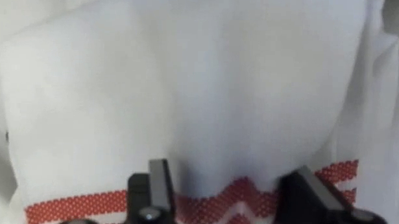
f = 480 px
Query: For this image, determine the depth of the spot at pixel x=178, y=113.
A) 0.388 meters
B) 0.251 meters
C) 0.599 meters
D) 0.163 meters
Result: D
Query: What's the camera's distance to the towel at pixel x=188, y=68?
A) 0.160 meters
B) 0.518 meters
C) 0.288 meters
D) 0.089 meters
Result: A
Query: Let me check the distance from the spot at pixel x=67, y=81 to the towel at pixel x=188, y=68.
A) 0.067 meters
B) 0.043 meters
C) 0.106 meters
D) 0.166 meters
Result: B
